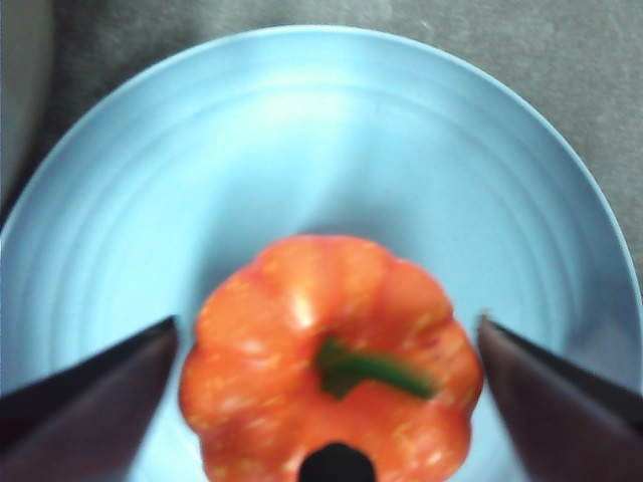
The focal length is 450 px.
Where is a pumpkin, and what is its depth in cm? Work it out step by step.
Position in the image: (332, 355)
Opposite edges: (187, 358), (477, 358)
Apparent size = 477 − 187 = 290 px
Physical size ≈ 7.0 cm
Depth = focal length × physical size / apparent size = 450 × 7.0 / 290 = 10.9 cm
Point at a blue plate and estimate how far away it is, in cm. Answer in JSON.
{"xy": [302, 121], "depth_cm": 16.6}
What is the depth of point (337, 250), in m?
0.112
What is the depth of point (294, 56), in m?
0.154
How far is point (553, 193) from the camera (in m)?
0.157
